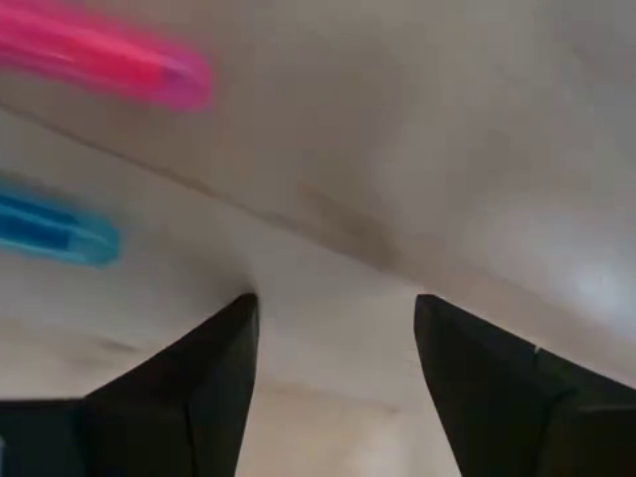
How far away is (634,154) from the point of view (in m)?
0.114

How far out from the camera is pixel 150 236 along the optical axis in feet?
0.290

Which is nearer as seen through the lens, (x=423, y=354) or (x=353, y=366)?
(x=423, y=354)

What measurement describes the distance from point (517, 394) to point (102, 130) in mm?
81

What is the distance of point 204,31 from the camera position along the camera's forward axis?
7.0 cm

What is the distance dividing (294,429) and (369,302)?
5.9cm

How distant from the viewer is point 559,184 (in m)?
0.113

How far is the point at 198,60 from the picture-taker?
0.236 feet

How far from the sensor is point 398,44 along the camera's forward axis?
80 millimetres

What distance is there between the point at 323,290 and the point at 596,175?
0.078 meters

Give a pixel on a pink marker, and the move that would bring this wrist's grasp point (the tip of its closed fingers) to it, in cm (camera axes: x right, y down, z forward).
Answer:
(72, 53), offset (-4.2, -4.7, -4.8)

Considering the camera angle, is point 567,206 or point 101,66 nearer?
point 101,66

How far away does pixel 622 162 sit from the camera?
0.375ft

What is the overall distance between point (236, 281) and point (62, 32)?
0.060m

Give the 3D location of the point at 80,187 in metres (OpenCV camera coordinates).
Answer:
(-0.045, -0.010, 0.078)

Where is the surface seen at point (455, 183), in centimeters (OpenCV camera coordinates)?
(3.2, -1.3, 10.3)

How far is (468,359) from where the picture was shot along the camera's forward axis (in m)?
0.080

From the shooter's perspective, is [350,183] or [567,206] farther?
[567,206]
